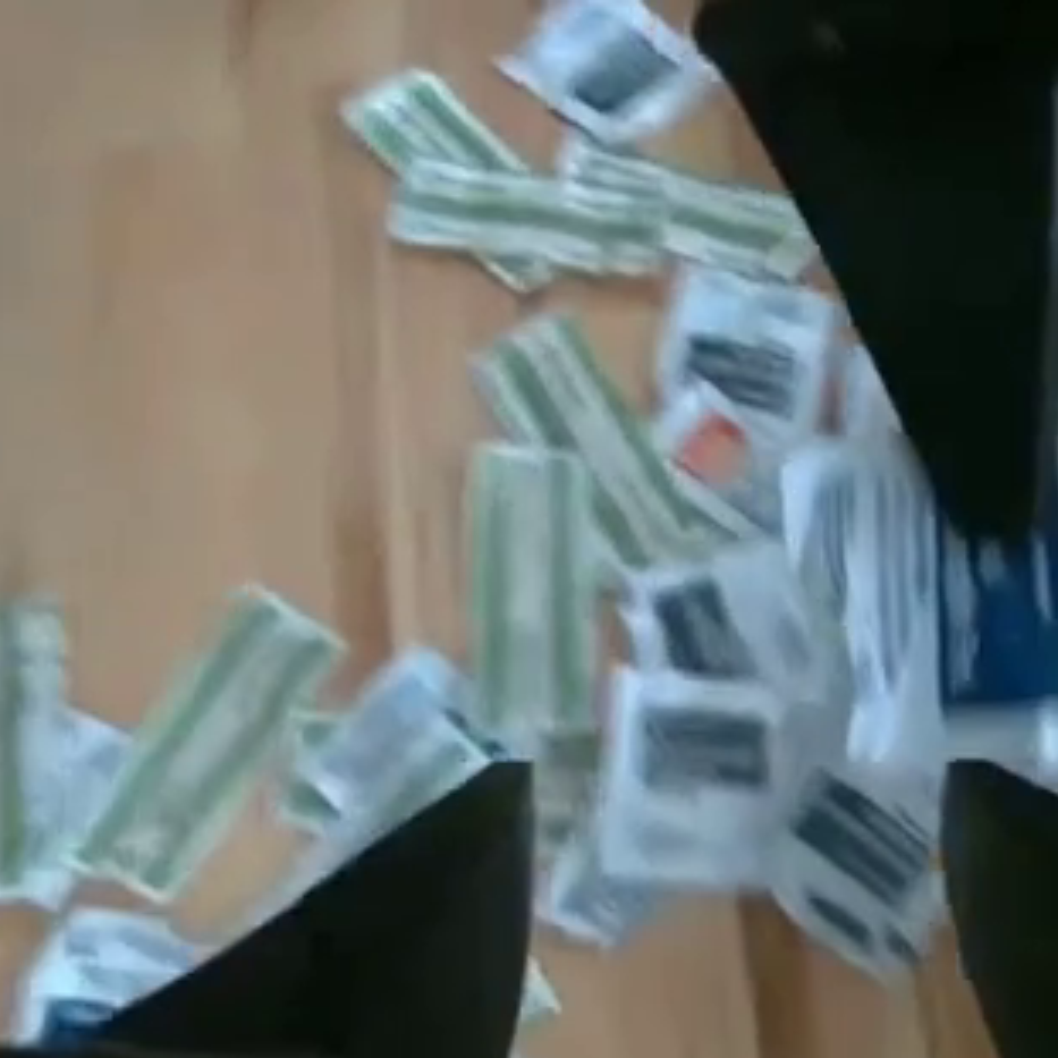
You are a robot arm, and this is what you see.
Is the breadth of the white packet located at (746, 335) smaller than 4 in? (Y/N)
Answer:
Y
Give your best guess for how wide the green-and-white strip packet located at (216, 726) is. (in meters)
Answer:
0.035 m
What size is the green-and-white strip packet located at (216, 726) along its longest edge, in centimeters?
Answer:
Approximately 8.6 cm.
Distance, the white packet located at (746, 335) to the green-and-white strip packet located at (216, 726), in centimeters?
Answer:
Close to 19.6 cm.
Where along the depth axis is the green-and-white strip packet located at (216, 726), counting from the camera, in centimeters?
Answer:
The camera is 30.2 cm from the green-and-white strip packet located at (216, 726).
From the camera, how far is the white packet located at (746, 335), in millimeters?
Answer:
The white packet located at (746, 335) sits about 345 mm away.
